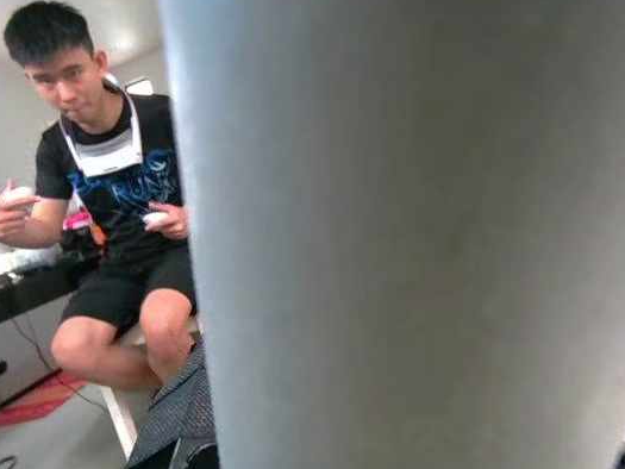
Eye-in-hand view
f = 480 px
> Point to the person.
(108,204)
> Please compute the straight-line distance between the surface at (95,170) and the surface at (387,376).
They're about 119.3 cm apart.
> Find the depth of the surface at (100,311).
The camera is 107.1 cm from the surface at (100,311).
